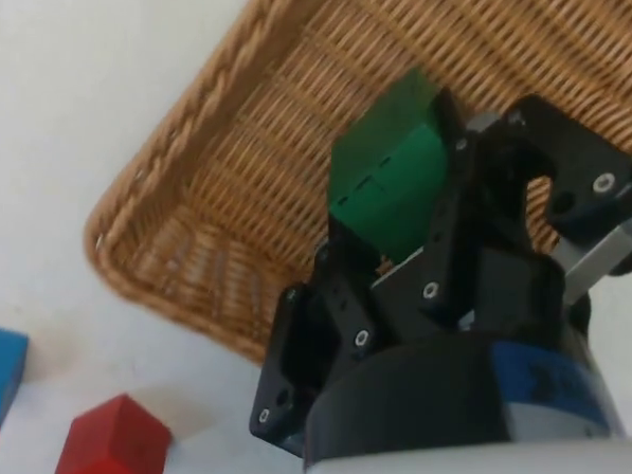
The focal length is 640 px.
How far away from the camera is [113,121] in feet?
1.082

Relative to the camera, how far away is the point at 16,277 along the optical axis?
0.386 metres

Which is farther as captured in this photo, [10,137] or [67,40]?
[10,137]

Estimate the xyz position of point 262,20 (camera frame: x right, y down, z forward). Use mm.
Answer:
(-20, -79, 239)

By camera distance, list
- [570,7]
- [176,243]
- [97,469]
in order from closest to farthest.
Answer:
[570,7] < [176,243] < [97,469]

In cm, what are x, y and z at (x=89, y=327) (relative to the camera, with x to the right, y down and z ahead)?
(-14.3, 5.7, 40.9)

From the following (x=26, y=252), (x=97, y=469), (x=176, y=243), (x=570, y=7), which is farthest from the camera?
(x=97, y=469)

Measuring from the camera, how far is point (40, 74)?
31.6cm

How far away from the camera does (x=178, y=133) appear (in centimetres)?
26.3

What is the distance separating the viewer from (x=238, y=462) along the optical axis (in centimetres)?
48.8

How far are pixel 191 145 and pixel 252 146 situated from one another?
1.95 inches

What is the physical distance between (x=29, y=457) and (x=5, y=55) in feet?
1.024

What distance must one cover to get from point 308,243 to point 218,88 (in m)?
0.123

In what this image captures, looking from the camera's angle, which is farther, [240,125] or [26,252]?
[26,252]

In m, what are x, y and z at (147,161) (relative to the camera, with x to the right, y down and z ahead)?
(-0.070, -0.031, 0.269)

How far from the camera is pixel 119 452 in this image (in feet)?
1.355

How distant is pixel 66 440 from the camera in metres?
0.442

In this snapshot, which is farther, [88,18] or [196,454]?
[196,454]

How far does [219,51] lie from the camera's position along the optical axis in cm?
24.5

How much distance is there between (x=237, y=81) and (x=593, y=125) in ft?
0.574

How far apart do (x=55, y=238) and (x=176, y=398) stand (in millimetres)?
145

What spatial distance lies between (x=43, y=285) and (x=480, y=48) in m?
0.280

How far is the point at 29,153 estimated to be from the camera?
34.0 cm
